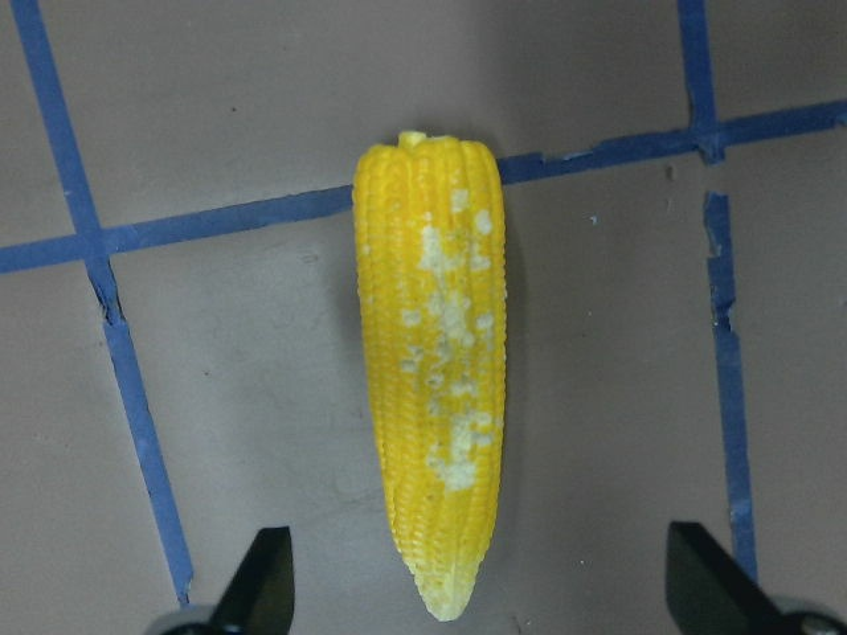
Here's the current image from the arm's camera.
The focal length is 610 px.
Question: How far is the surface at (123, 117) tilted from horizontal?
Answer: 0°

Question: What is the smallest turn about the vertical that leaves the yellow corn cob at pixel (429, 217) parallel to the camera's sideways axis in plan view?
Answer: 88°

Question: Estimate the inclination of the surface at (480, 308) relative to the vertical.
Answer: 61°

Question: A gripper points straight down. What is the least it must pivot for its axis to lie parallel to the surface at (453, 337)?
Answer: 81°

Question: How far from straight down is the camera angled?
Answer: 11°

